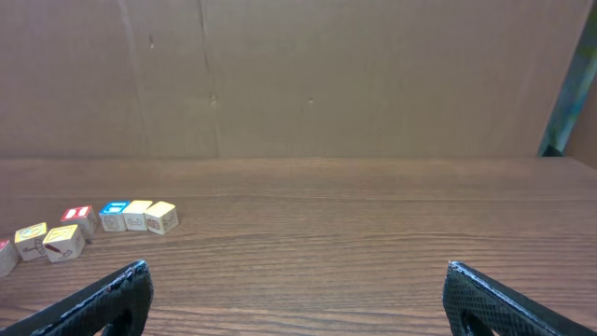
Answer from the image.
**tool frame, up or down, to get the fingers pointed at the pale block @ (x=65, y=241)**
To aim directly at the pale block @ (x=65, y=241), the end effector must shift, in its own frame, down.

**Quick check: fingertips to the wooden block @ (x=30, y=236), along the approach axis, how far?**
21.7 centimetres in the pointing direction.

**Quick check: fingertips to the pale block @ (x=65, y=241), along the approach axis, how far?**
21.3 centimetres in the pointing direction.

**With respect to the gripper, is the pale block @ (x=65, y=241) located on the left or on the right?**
That's left.

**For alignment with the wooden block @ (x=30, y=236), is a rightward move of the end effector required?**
no

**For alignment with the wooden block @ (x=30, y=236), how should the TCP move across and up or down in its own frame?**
The gripper should go 31.9 centimetres left and 15.3 centimetres down.

